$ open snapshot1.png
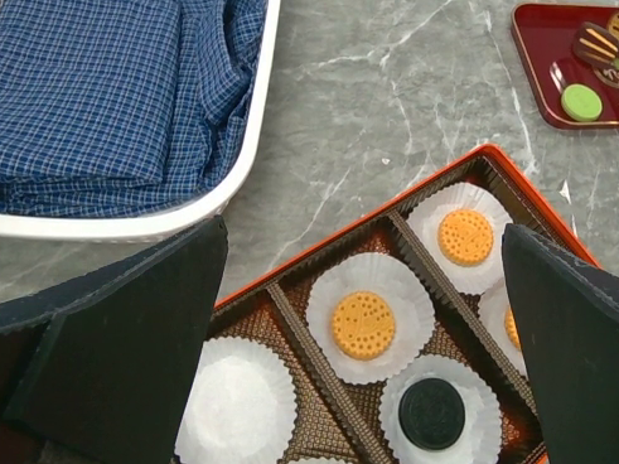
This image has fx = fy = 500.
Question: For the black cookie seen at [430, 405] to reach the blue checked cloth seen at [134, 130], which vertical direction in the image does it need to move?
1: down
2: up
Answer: 2

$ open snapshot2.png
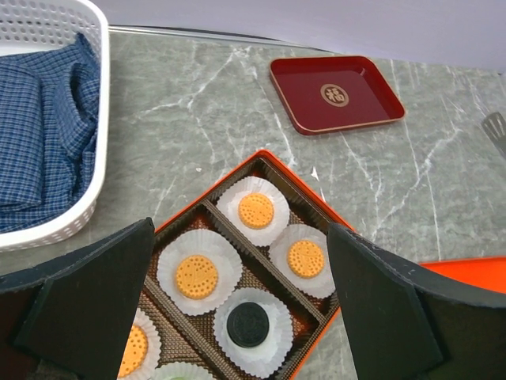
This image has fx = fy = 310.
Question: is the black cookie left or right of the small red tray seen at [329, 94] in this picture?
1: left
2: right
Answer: 1

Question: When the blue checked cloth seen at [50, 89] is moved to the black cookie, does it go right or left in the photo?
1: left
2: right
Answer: 2

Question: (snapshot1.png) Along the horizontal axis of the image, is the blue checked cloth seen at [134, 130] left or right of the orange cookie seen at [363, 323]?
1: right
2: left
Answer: 2

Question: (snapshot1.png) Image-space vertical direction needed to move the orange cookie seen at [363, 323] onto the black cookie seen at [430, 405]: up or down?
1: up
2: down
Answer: 2

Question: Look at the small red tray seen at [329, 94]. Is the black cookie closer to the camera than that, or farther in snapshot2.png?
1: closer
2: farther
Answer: 1

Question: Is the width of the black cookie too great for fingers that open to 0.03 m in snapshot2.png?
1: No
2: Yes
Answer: 2

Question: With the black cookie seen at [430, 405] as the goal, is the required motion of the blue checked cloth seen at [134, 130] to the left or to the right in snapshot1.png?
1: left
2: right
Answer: 2

